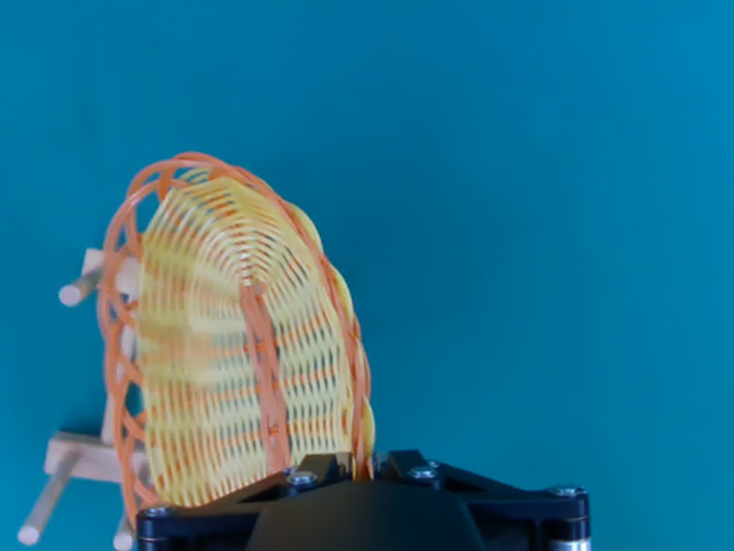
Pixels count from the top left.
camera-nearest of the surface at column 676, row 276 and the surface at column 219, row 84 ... The surface at column 219, row 84.
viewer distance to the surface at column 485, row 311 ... 46.0 centimeters.
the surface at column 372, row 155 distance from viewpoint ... 43.4 centimeters.
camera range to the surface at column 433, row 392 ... 45.8 centimeters.
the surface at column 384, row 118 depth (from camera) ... 43.3 centimeters.
